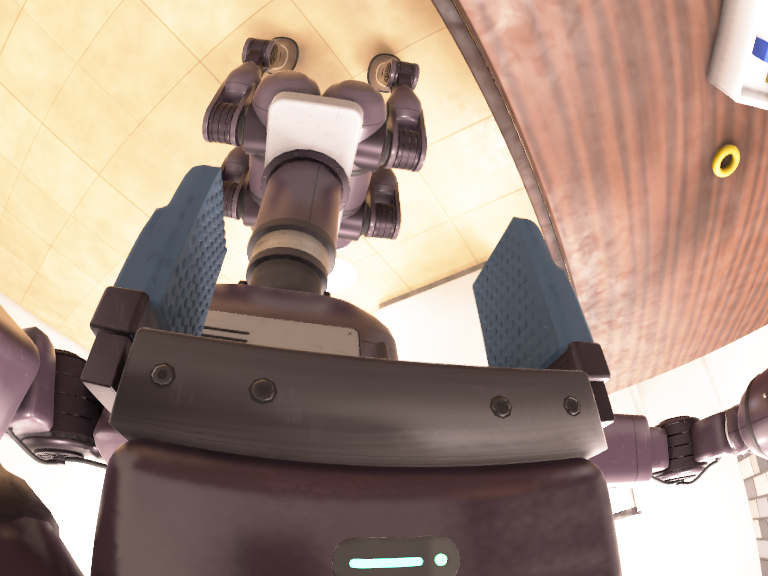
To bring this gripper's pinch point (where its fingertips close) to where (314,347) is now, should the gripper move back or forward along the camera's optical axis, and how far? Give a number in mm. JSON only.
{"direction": "forward", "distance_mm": 271}

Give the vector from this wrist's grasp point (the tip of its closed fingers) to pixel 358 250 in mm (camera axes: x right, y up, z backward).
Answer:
(-112, 157, -1682)

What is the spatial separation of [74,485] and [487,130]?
11.342 ft

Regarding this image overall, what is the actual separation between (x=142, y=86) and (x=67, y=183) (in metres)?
0.714

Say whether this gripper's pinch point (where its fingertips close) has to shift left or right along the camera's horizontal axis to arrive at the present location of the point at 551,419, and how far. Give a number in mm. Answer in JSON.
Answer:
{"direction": "right", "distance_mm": 40}

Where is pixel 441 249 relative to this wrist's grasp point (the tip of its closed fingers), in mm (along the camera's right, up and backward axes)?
(279, 163, -1690)

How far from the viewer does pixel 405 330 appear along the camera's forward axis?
1905 mm

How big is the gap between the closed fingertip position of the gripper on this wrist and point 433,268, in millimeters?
1811

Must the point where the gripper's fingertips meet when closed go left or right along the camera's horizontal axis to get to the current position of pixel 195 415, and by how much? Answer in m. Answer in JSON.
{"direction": "left", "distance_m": 0.023}

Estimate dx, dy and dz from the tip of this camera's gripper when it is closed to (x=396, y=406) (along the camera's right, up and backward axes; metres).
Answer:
(0.009, -0.039, 0.065)

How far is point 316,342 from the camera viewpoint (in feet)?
1.339

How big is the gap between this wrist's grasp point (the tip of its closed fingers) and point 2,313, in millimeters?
325

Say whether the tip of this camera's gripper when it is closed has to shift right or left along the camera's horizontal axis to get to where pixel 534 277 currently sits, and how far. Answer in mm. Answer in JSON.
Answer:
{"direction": "right", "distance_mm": 51}

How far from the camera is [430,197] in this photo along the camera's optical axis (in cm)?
158.2

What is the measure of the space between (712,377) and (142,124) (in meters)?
4.076

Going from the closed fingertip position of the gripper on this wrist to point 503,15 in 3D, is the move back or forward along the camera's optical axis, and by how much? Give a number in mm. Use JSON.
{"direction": "forward", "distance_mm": 172}

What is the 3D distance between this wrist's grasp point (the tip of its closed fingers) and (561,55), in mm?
359

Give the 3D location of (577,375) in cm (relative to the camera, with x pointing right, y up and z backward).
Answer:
(4.3, -2.0, -7.8)

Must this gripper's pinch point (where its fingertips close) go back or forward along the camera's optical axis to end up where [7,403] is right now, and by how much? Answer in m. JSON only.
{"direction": "forward", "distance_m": 0.062}

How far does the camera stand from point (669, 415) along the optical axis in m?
2.457
